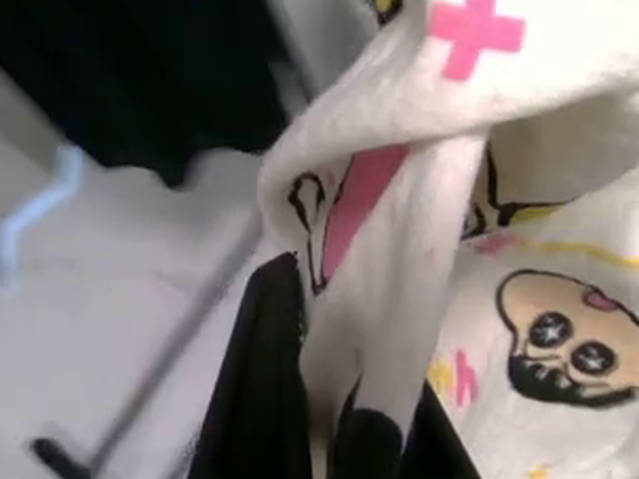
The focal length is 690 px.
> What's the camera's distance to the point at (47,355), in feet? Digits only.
4.2
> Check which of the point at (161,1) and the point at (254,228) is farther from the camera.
point at (254,228)
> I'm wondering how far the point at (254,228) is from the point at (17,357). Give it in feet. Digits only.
1.7
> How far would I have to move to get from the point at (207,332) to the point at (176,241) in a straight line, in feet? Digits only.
0.7
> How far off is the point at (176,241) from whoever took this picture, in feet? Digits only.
4.3
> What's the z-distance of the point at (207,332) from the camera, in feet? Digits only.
4.1
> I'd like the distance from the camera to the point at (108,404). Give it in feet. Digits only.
4.0
